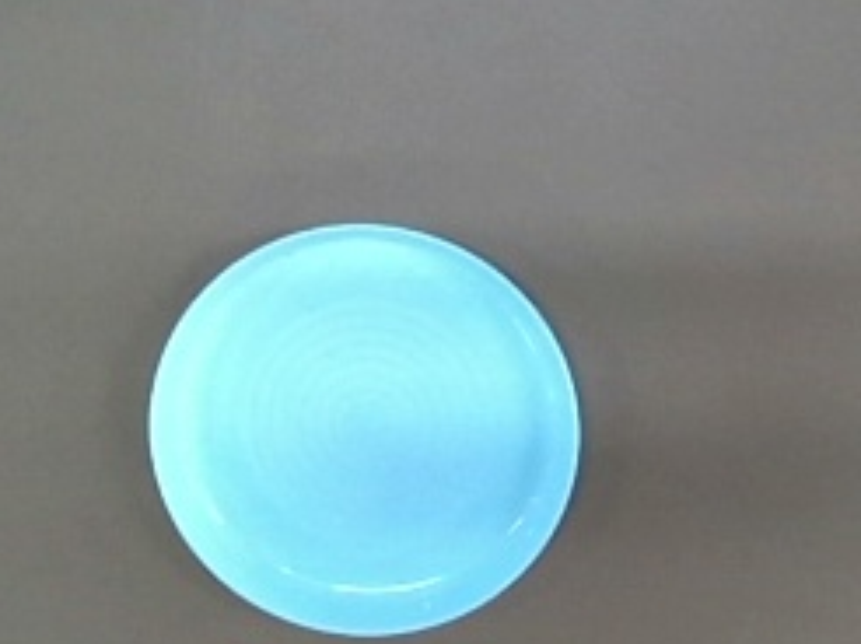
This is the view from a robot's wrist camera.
Before I do anything, I need to know how wide the pale blue plate is.
A. 18.6 centimeters
B. 47.3 centimeters
C. 29.7 centimeters
=> A. 18.6 centimeters
